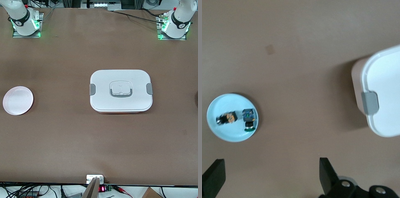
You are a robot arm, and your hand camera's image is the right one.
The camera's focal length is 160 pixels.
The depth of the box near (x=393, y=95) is 0.408 m.
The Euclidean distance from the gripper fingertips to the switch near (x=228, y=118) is 0.437 m.
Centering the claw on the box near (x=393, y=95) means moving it 0.294 m to the right and 0.055 m up.
